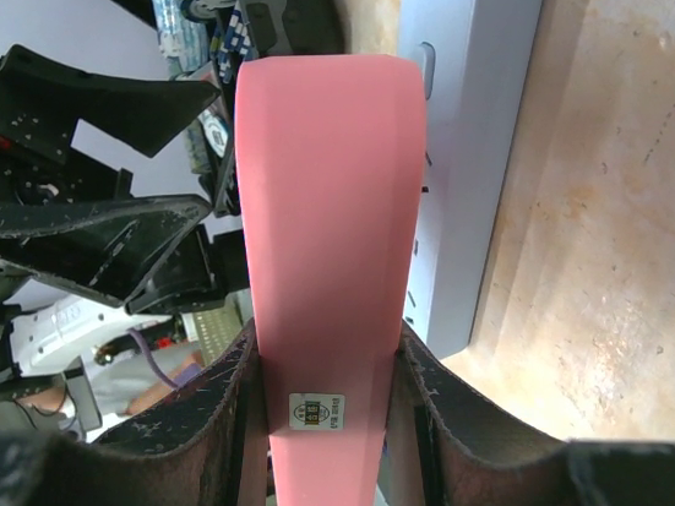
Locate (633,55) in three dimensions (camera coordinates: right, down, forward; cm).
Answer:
(7.8, -5.2, 13.6)

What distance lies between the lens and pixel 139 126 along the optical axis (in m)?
0.342

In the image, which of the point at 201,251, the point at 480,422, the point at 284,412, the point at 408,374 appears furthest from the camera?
the point at 201,251

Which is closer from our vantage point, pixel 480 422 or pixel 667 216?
pixel 480 422

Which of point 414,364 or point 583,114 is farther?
point 583,114

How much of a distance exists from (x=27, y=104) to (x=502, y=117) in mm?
274

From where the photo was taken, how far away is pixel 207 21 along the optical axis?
1.224 feet

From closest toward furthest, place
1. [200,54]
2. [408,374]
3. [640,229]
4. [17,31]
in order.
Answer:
[408,374]
[640,229]
[200,54]
[17,31]

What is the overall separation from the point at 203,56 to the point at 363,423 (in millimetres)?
344

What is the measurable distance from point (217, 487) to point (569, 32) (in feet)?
0.500

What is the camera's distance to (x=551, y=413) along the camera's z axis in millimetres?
207

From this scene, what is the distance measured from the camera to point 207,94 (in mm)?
329

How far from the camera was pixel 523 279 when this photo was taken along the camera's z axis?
0.203m

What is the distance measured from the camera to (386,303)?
103 millimetres

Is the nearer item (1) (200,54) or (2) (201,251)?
(1) (200,54)

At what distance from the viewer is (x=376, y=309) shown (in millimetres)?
104

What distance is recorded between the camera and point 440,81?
17.4cm

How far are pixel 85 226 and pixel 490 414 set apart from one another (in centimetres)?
23.8

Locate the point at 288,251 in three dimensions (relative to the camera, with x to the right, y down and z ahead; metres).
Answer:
(-0.009, 0.000, 0.095)

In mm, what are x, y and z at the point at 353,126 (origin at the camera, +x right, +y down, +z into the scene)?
(3, -20, 84)

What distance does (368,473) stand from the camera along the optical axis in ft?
0.457

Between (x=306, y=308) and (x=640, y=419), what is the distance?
126 mm

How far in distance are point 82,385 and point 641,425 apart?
923 mm
